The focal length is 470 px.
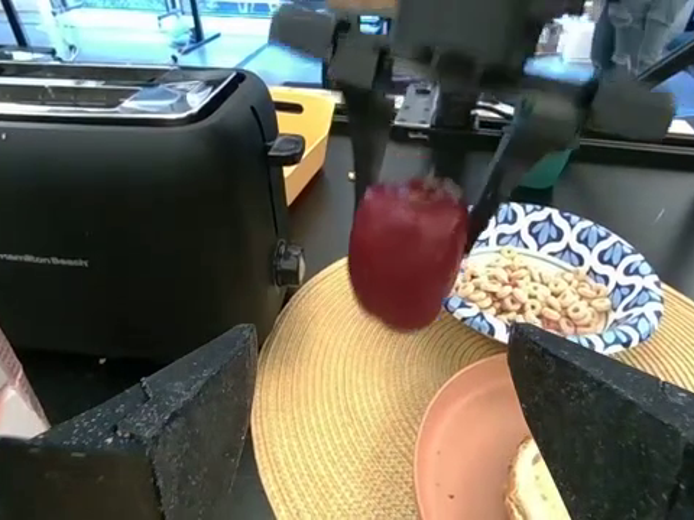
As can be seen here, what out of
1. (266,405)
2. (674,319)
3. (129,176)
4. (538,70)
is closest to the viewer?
(538,70)

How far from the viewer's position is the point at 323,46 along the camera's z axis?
221 millimetres

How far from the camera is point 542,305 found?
37.2 cm

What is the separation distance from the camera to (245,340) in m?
0.095

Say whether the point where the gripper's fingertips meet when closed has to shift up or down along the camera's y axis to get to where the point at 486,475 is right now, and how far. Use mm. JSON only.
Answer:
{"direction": "down", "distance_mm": 106}

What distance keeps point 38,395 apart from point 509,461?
31.4cm

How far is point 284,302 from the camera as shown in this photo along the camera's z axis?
15.46 inches

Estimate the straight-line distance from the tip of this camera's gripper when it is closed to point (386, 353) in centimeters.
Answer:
24.6

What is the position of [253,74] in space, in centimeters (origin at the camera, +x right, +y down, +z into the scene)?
(-6.2, -12.4, 31.3)

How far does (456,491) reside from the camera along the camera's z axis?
10.33 inches

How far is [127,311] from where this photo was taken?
0.963 ft

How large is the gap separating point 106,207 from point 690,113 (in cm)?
328.8

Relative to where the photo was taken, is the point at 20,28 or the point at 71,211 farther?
the point at 20,28

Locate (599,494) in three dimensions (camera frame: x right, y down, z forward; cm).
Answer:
(4.1, 3.8, 7.6)

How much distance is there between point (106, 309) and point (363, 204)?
0.179 m

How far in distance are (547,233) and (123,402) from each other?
42.3cm

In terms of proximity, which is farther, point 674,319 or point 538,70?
point 674,319

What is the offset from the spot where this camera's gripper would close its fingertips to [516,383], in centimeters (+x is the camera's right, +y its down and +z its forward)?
(2.9, 0.7, -0.6)

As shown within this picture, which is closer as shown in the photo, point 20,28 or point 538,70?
point 538,70

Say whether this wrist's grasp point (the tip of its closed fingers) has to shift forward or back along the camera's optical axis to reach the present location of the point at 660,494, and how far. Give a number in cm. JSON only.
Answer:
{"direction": "back", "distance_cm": 4.6}

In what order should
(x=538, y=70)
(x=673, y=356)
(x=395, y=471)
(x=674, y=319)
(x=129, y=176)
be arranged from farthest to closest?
1. (x=674, y=319)
2. (x=673, y=356)
3. (x=395, y=471)
4. (x=129, y=176)
5. (x=538, y=70)

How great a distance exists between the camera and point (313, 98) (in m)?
0.574

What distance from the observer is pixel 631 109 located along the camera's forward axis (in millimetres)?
197

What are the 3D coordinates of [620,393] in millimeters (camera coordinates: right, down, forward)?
(41, 20, 70)

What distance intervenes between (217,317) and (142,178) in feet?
0.331

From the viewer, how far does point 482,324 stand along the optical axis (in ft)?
1.031

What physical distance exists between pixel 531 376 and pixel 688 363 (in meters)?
0.332
